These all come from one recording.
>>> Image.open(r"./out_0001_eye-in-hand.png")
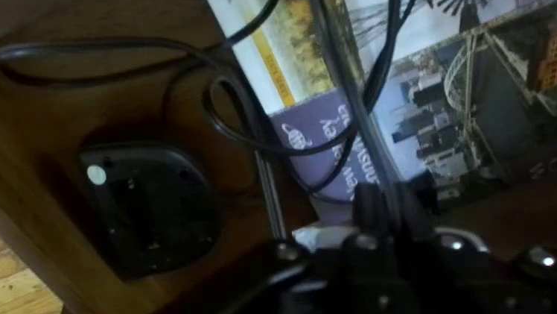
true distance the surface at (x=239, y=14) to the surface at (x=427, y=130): 13.8 cm.
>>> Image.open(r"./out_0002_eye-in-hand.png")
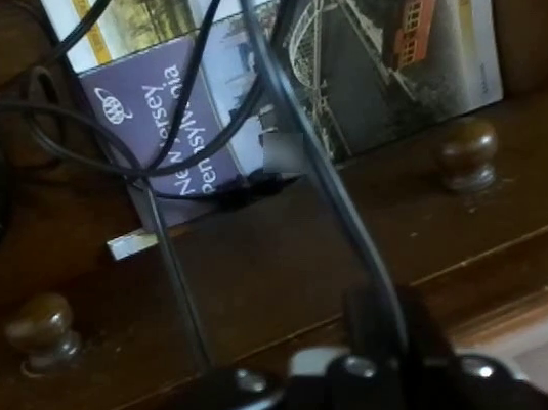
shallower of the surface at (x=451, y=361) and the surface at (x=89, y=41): The surface at (x=451, y=361).
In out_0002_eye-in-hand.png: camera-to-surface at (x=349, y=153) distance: 42.8 cm.
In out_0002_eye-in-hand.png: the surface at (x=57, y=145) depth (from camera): 38.0 cm.
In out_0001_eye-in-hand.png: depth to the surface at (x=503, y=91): 33.3 cm.
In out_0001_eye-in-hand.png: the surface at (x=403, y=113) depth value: 33.4 cm.
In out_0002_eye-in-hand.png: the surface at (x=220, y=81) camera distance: 38.7 cm.
